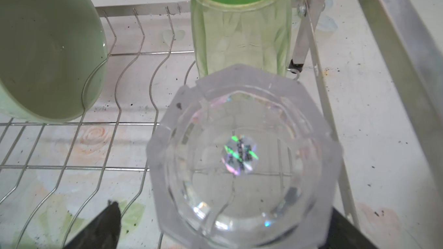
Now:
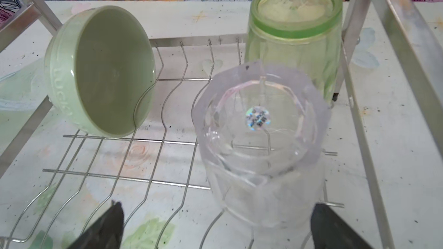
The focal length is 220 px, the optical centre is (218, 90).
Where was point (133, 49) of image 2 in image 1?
[76, 20]
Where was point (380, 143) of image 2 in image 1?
[340, 100]
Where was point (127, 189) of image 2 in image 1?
[87, 176]
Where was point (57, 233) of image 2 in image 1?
[5, 235]
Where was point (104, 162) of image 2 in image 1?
[57, 150]
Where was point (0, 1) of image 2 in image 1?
out of view
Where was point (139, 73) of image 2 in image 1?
[87, 45]
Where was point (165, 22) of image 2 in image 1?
out of view
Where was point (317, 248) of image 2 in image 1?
on the gripper
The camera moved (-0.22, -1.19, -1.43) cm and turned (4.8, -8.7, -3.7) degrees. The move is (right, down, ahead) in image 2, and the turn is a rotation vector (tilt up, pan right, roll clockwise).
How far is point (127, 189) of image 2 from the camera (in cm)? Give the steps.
Same point in image 1: (87, 176)
Lens distortion: small, but non-square pixels can throw off triangulation
Depth ≈ 24.7 cm
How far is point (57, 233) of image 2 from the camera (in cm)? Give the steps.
Same point in image 1: (5, 235)
Lens distortion: small, but non-square pixels can throw off triangulation
Depth ≈ 23.2 cm
